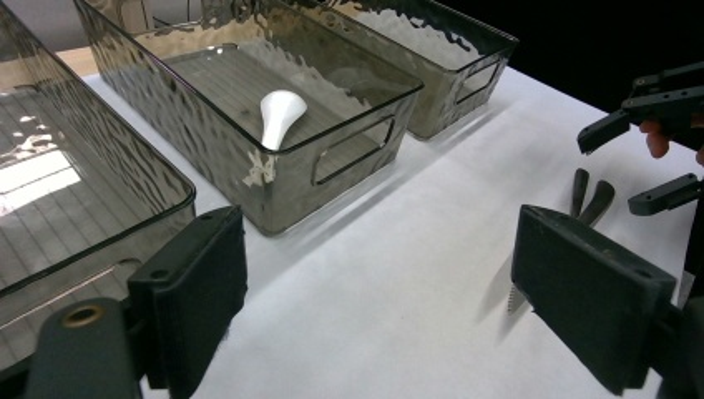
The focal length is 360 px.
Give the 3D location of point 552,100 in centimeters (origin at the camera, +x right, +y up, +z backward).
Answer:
(27.2, 13.5, -48.7)

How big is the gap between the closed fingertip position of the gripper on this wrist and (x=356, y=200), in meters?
0.18

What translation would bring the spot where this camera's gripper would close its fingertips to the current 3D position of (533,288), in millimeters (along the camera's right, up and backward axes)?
(35, -15, 25)

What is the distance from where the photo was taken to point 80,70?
34.8cm

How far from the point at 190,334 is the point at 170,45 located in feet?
1.30

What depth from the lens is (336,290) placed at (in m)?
0.23

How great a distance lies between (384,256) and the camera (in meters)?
0.26

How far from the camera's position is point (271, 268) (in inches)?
9.16

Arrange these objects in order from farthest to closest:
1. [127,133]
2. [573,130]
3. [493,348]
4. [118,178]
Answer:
[573,130] > [118,178] > [493,348] > [127,133]

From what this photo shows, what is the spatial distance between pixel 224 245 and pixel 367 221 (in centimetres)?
19.8

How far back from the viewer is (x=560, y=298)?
80 mm

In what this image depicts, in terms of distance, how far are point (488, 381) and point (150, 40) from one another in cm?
41.5

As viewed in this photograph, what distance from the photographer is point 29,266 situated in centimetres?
20.1

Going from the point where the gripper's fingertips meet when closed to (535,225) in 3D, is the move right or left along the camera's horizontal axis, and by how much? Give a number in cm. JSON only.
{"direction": "right", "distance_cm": 3.5}

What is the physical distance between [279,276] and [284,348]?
0.05 metres

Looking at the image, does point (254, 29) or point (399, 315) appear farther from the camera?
point (254, 29)

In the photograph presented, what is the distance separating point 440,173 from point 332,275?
0.15 metres

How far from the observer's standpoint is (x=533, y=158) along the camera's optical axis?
0.38m

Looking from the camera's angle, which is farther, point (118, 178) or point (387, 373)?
point (118, 178)

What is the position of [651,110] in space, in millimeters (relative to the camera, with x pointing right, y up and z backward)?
(239, 71, -285)

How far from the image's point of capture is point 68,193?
23.9 cm

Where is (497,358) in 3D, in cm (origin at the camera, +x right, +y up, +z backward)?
(8.8, -9.6, -21.8)

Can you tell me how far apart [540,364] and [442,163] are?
0.19 meters

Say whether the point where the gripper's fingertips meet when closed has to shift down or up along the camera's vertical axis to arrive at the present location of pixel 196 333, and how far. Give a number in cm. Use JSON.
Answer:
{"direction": "down", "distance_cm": 1.8}

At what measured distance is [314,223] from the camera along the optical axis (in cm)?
26.5

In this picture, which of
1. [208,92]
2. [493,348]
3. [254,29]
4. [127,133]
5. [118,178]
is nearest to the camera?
[127,133]
